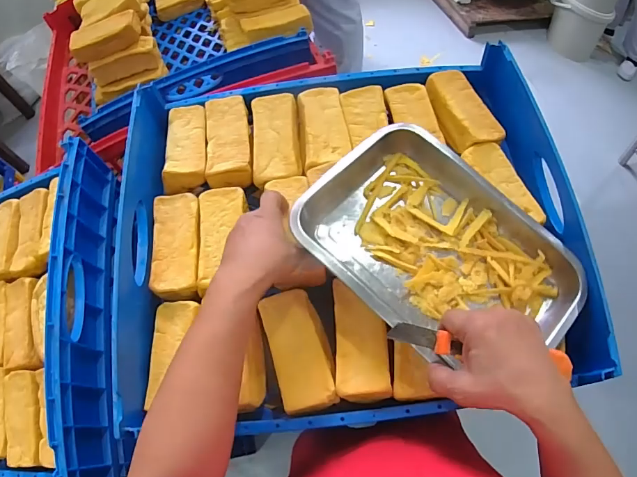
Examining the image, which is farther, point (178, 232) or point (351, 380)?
point (178, 232)

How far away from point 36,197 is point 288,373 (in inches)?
19.47

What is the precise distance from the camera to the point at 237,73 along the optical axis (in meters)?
0.810

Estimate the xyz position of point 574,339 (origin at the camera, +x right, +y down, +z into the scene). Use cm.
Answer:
(29.4, 10.2, 41.6)

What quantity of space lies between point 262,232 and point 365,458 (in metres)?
0.253

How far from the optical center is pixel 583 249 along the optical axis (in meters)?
0.418

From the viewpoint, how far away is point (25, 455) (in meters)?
0.414

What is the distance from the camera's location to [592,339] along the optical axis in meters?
0.397

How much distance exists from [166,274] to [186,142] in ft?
0.655

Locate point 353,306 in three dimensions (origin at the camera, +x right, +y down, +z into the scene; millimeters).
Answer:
(39, 75, 470)

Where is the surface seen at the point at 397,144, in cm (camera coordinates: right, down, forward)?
(9.6, -11.7, 51.3)

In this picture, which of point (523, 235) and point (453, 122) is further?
point (453, 122)

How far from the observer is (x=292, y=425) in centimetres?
42.5

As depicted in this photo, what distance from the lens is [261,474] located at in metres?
1.171

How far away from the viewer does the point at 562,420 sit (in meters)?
0.285

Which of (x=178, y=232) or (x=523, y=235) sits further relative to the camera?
(x=178, y=232)

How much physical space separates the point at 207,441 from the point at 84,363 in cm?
27.2

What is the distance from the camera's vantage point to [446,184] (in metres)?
0.503

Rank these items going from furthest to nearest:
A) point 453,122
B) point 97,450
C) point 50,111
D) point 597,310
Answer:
point 50,111
point 453,122
point 97,450
point 597,310

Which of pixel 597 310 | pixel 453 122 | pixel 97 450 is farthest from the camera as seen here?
pixel 453 122

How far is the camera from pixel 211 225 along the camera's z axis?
526mm

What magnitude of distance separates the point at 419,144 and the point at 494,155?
0.118 metres

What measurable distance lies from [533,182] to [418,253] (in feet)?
0.695
